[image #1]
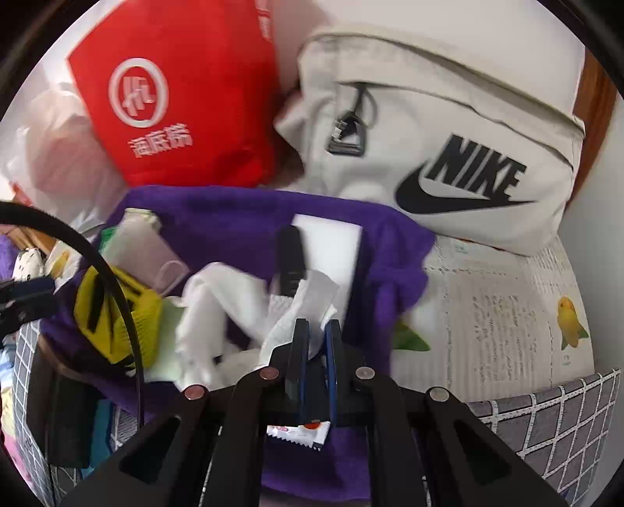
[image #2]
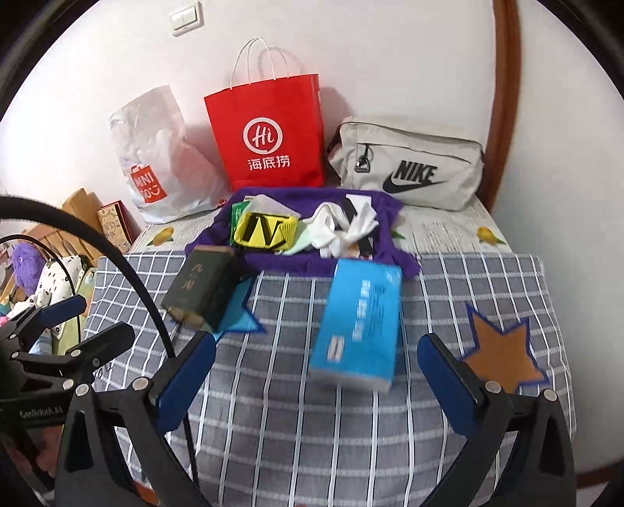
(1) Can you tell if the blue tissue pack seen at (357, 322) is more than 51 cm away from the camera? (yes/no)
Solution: no
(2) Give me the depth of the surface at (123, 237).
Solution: 71.2 cm
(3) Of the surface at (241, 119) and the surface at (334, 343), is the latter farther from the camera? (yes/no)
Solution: no
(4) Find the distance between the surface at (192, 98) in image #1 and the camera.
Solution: 15.4 cm
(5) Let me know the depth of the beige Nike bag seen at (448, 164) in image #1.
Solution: 15.1 cm
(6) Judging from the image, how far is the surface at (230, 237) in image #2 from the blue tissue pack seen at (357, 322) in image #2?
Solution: 30.1 cm
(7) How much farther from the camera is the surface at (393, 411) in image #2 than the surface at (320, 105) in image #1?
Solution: 5.2 cm
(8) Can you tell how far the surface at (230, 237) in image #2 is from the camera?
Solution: 43.5 cm
